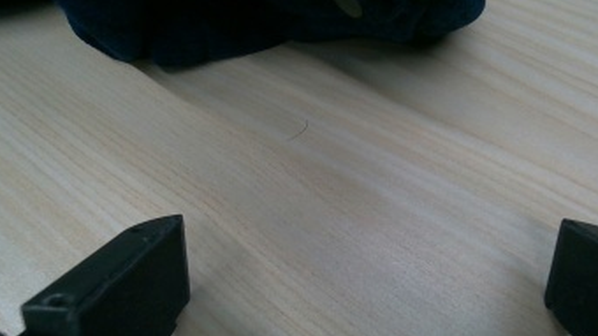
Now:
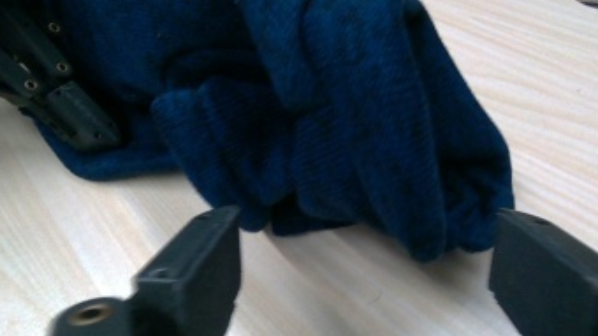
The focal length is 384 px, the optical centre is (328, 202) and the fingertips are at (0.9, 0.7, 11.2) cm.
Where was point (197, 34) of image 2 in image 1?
out of view
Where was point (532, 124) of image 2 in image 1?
out of view
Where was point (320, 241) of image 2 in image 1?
[219, 72]
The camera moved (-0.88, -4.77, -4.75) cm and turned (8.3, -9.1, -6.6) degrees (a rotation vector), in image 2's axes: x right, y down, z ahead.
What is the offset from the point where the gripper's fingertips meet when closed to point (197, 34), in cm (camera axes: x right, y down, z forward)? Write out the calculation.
Match in image 1: out of view, so can't triangulate
Depth: about 16.4 cm
Right of the camera = (x - centre x) * depth / focal length = (197 - 328) * 16.4 / 384 = -5.6 cm
Down from the camera = (y - centre y) * depth / focal length = (34 - 202) * 16.4 / 384 = -7.2 cm
From the fingertips = (right, down, depth) - fingertips = (-5.6, -7.2, 16.4) - (0.9, 0.7, 11.2) = (-6.5, -7.9, 5.2) cm
Would closing now pinch that exact spot? no
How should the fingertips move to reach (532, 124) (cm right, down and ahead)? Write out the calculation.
Match in image 1: out of view, so can't triangulate
Depth: about 22.6 cm
Right of the camera = (x - centre x) * depth / focal length = (532 - 328) * 22.6 / 384 = 12.0 cm
Down from the camera = (y - centre y) * depth / focal length = (124 - 202) * 22.6 / 384 = -4.6 cm
From the fingertips = (right, down, depth) - fingertips = (12.0, -4.6, 22.6) - (0.9, 0.7, 11.2) = (11.1, -5.3, 11.4) cm
Would closing now pinch that exact spot? no
